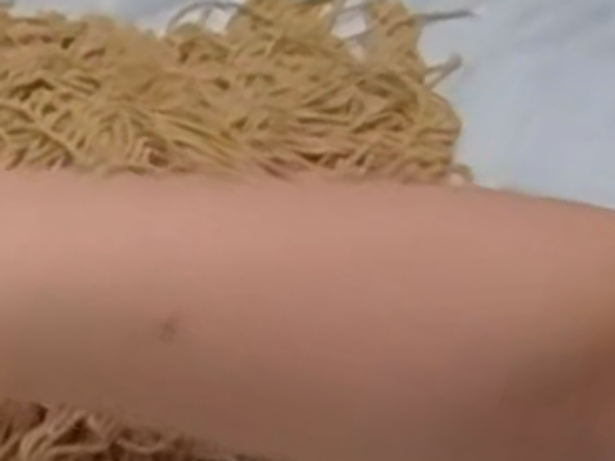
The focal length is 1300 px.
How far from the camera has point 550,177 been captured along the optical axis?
564 millimetres

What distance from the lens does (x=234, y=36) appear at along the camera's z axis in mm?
586

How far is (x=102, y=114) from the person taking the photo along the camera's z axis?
17.24 inches

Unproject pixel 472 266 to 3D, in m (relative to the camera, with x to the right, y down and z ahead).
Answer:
(0.042, 0.009, 0.327)

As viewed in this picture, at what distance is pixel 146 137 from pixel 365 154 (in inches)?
4.07

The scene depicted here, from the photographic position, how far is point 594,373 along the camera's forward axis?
0.329 metres

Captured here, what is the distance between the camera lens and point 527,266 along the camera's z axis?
33.1 cm

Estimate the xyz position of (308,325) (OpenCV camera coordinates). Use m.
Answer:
(0.000, 0.022, 0.312)

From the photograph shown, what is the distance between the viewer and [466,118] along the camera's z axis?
57.1 cm

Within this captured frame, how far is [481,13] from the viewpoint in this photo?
1.961ft

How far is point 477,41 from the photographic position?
0.586m

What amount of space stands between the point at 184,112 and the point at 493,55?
0.176 meters

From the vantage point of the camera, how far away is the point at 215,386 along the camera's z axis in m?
0.313

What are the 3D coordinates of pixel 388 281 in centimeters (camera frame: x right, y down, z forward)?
(2.0, 1.2, 32.0)
